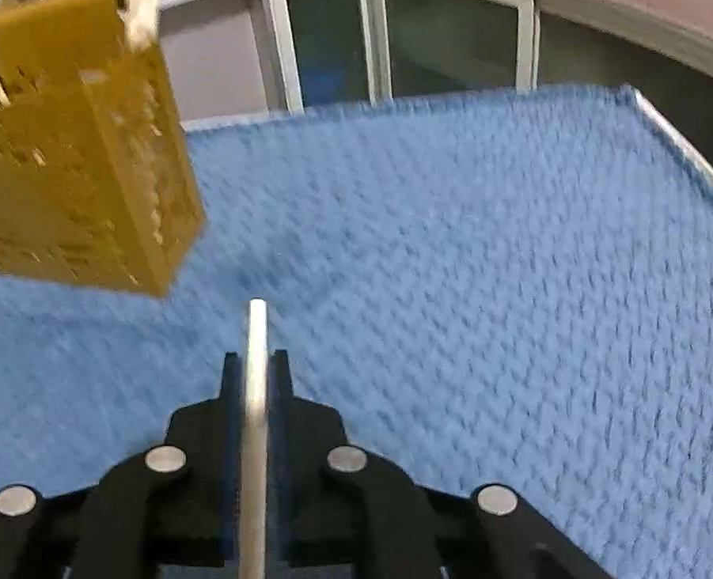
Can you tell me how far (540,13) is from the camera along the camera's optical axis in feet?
2.733

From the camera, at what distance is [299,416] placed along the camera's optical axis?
0.097 meters

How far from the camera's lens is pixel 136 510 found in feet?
0.207

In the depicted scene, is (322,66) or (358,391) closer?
(358,391)

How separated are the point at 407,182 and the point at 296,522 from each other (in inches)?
10.98

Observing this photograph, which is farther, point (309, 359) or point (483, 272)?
point (483, 272)

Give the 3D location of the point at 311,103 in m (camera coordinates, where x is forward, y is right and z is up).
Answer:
(1.310, -0.116, 0.527)

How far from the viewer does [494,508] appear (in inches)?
2.83

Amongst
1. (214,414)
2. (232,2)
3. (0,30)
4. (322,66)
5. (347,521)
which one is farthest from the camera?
(322,66)

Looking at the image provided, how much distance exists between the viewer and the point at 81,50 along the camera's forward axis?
0.226m

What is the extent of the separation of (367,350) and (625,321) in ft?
0.466

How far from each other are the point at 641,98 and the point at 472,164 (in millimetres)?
222

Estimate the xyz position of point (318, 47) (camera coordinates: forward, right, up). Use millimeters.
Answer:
(1210, -83, 653)

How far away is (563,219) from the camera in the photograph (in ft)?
0.961

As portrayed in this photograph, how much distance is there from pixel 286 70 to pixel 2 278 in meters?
1.082

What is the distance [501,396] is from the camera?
0.213 meters

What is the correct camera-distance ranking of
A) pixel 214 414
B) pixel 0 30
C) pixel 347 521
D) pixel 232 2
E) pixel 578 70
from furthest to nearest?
pixel 232 2 > pixel 578 70 > pixel 0 30 > pixel 214 414 > pixel 347 521

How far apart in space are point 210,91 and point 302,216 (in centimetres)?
102.3

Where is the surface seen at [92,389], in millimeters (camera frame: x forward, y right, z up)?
(215, -129, -53)

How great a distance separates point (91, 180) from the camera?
0.671ft

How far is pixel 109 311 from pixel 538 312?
0.235 m

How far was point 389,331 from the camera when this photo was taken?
241mm

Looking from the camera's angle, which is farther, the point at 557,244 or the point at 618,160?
the point at 618,160
